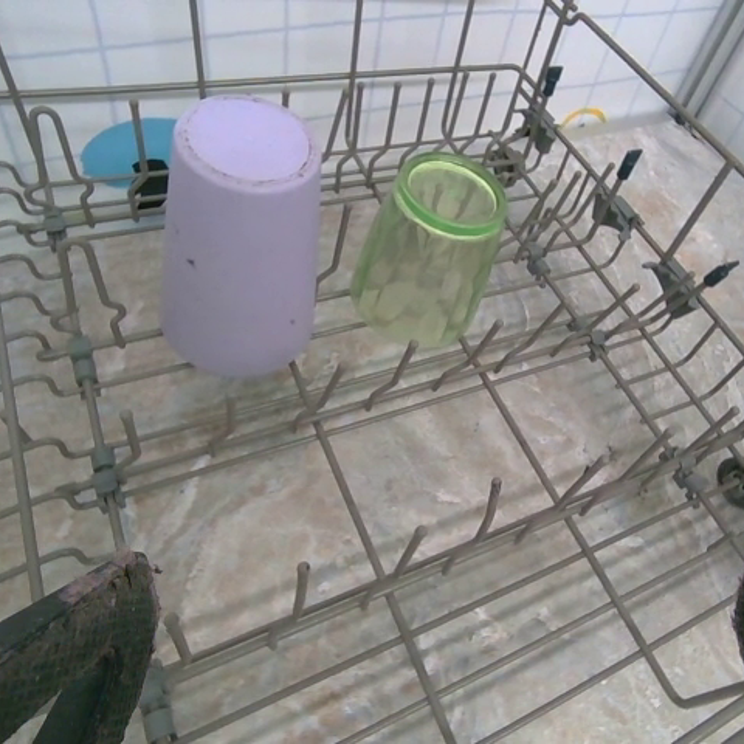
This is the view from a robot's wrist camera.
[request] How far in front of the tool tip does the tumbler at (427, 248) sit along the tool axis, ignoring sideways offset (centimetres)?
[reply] Roughly 25 centimetres.
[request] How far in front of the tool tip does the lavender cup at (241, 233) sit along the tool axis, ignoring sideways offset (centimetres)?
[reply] Roughly 19 centimetres.
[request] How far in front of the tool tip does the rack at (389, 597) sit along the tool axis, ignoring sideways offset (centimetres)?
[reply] Roughly 14 centimetres.
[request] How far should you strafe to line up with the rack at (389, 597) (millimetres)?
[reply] Maybe 26 millimetres left.
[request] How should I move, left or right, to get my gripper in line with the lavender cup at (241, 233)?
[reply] left
